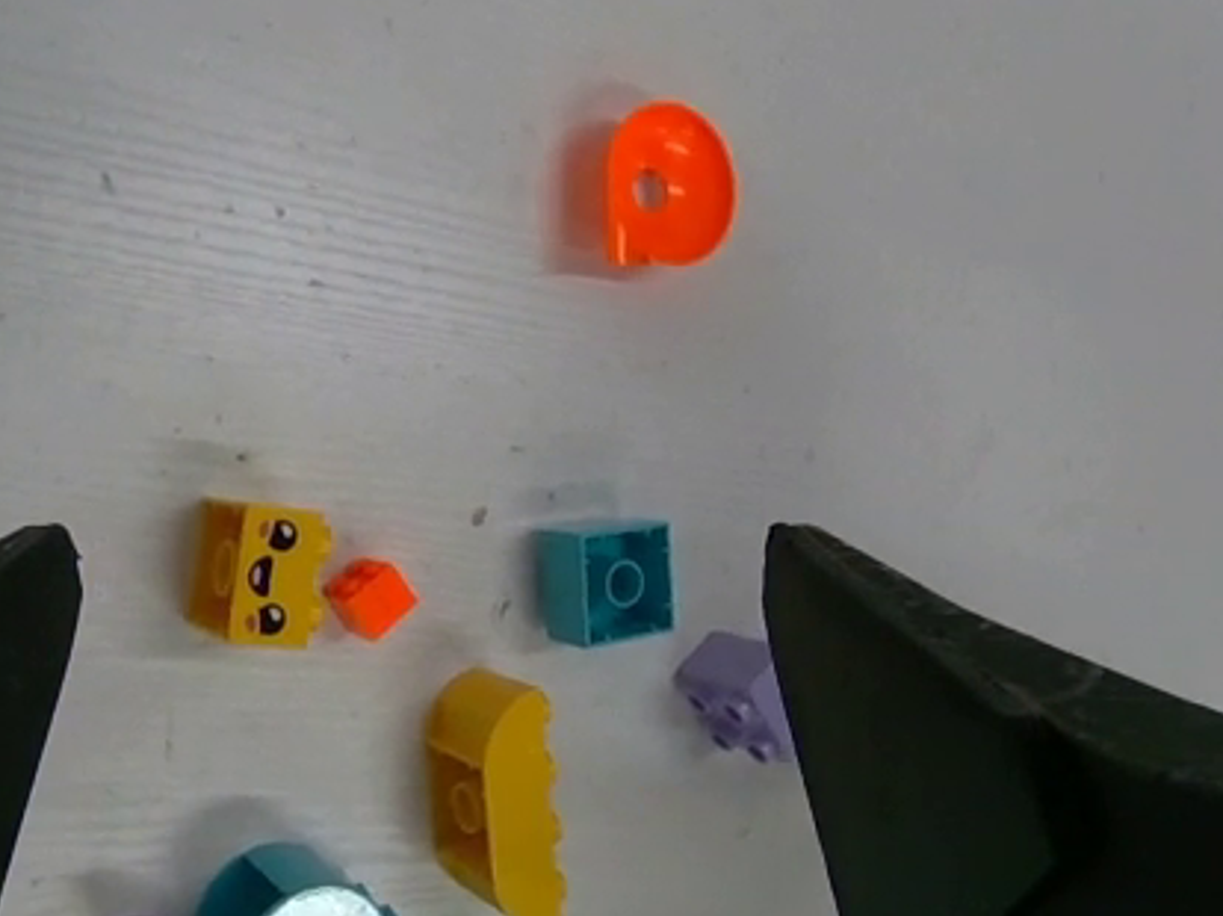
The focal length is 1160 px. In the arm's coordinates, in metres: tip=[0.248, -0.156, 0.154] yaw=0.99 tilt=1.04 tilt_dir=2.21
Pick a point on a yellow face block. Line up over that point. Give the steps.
Yellow face block: pixel (261, 554)
Spot straight below the gripper: (126, 523)
Offset right in the picture ≈ 0.023 m
Offset up in the picture ≈ -0.006 m
Picture right, in the arm's axes = (cos(yaw), sin(yaw)) = (cos(0.99), sin(0.99)) = (0.549, 0.836)
Picture up, in the arm's axes = (-sin(yaw), cos(yaw)) = (-0.836, 0.549)
Move = offset right × picture right + offset up × picture up = 0.023 × (0.549, 0.836) + (-0.006) × (-0.836, 0.549) = (0.018, 0.016) m
New position = tip + move = (0.248, -0.156) + (0.018, 0.016) = (0.266, -0.140) m
Distance to move = √(0.018² + 0.016²) = 0.024 m
Lined up already (within 0.02 m)? 0.024 ≥ 0.02, so no
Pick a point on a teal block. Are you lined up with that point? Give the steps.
Teal block: pixel (604, 571)
Spot straight below the gripper: (126, 523)
Offset right in the picture ≈ 0.126 m
Offset up in the picture ≈ -0.015 m
Picture right, in the arm's axes = (cos(yaw), sin(yaw)) = (cos(0.99), sin(0.99)) = (0.549, 0.836)
Picture up, in the arm's axes = (-sin(yaw), cos(yaw)) = (-0.836, 0.549)
Move = offset right × picture right + offset up × picture up = 0.126 × (0.549, 0.836) + (-0.015) × (-0.836, 0.549) = (0.082, 0.097) m
New position = tip + move = (0.248, -0.156) + (0.082, 0.097) = (0.330, -0.059) m
Distance to move = √(0.082² + 0.097²) = 0.127 m
Lined up (within 0.02 m)? 0.127 ≥ 0.02, so no
